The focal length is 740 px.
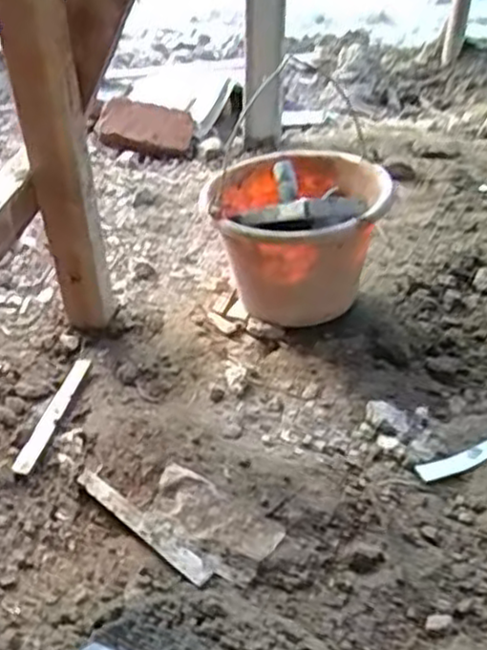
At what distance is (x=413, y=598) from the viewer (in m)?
0.695

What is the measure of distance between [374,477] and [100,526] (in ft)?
1.003

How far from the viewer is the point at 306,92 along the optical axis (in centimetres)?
195.0

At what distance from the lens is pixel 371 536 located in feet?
2.469

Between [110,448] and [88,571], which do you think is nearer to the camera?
[88,571]

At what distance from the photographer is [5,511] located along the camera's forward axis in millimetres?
760

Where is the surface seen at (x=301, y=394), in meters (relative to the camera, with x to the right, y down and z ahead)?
(0.071, 0.088, 0.917)

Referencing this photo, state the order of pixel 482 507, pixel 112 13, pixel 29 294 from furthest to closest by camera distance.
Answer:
pixel 29 294 > pixel 482 507 > pixel 112 13

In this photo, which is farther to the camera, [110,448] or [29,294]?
[29,294]

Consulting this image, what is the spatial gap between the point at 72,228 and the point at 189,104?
2.909 feet

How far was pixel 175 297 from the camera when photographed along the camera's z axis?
1075 millimetres

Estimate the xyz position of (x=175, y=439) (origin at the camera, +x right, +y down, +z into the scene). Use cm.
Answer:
(-7.9, 13.4, 84.2)

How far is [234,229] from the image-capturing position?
0.913 meters

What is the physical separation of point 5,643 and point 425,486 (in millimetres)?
466

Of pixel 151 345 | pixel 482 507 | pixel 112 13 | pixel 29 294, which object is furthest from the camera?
pixel 29 294

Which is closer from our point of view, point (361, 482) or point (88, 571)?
point (88, 571)

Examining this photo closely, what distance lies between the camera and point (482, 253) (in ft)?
3.748

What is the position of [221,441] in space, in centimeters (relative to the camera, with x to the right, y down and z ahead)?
(-2.6, 13.6, 84.4)

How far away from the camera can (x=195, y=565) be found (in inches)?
27.81

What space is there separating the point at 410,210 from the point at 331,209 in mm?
455

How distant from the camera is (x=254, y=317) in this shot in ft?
3.354

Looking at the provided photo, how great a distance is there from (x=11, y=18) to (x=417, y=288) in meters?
0.629

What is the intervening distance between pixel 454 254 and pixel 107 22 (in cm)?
63.5
